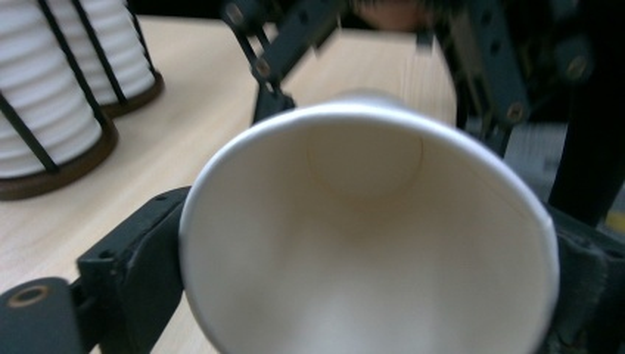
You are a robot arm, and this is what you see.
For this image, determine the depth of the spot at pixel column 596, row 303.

About 5.6 centimeters

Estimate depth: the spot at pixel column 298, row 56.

About 12.3 centimeters

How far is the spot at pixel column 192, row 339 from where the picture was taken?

About 15.5 centimeters

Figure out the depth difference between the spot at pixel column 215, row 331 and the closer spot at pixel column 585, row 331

About 2.1 centimeters

